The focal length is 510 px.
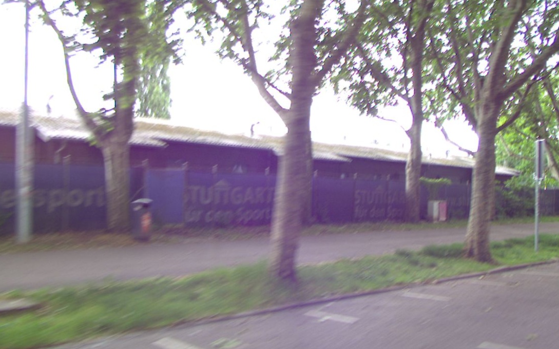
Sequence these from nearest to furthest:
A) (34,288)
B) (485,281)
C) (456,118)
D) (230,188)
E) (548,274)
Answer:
(34,288) → (485,281) → (548,274) → (230,188) → (456,118)

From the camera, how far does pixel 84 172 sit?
1477cm

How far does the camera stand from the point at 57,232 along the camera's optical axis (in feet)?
46.1

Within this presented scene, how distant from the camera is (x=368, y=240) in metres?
16.2

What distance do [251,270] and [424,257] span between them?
577 cm

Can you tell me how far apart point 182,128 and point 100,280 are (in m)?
17.1

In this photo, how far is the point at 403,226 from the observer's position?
70.3 feet

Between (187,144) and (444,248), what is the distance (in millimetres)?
12784

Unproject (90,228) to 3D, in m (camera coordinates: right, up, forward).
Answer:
(-5.60, -1.55, 14.93)

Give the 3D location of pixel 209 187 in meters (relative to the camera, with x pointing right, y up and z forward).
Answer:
(-2.44, -0.46, 17.72)

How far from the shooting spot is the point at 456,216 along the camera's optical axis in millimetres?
27130

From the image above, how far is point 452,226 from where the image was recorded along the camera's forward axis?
75.0ft

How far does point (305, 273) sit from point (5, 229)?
8.62 m

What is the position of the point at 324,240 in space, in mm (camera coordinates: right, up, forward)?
(1371, -1957, 15696)

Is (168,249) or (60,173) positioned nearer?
(168,249)

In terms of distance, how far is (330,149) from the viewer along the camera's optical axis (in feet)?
95.0

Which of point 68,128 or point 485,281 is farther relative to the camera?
point 68,128

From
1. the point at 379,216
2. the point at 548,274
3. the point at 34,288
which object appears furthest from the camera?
the point at 379,216

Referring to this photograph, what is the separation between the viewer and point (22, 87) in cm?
1248

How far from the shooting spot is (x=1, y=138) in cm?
1790

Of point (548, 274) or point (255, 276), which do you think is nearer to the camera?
point (255, 276)

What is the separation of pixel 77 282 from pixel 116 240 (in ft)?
16.7

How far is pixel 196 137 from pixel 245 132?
5538 mm
